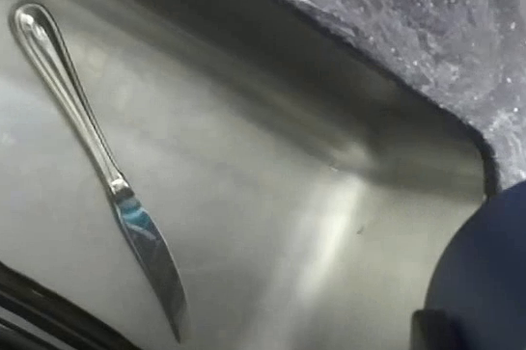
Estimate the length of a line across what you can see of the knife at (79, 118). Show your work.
Actual size ≈ 21.7 cm
Edge pixels: (21, 2), (184, 327)
Size in pixels = √((184 - 21)² + (327 - 2)²) = 364 px
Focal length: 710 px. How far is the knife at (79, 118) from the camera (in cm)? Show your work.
Distance = focal length · actual size / size in pixels = 710 · 21.7 / 364 = 42.3 cm
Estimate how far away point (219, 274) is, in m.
0.484
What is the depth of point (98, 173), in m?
0.425
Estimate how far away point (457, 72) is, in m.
0.370
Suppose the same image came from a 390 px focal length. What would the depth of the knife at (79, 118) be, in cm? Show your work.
Distance = focal length · actual size / size in pixels = 390 · 21.7 / 364 = 23.2 cm
